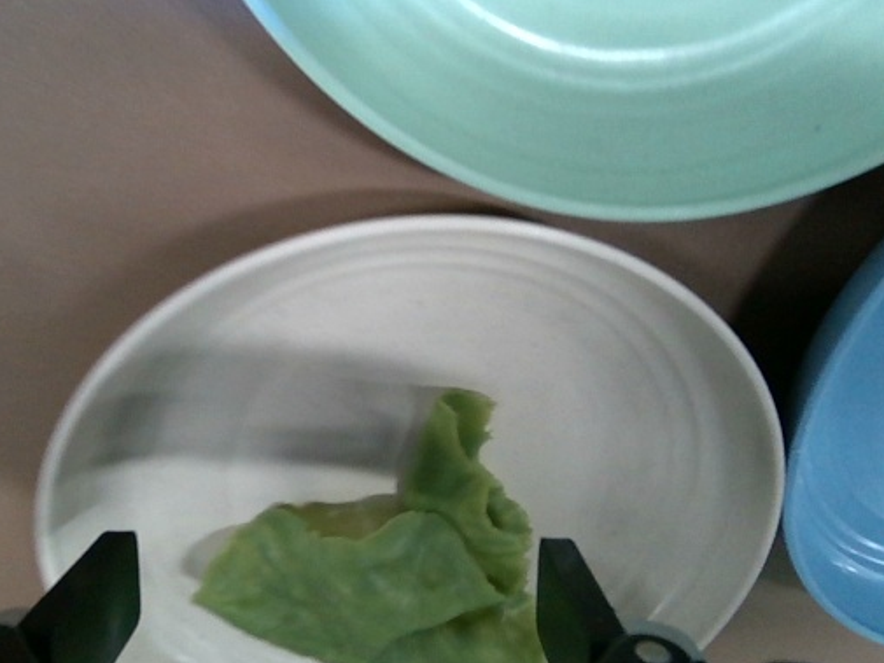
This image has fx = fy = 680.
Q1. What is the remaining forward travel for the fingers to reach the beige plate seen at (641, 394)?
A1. about 2 centimeters

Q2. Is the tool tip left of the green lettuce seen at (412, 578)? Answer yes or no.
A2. yes

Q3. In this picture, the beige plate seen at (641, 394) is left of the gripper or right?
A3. right

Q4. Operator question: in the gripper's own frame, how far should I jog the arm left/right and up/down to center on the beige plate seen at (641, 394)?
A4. right by 8 centimeters, then up by 4 centimeters

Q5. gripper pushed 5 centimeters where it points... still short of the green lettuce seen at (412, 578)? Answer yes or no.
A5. no

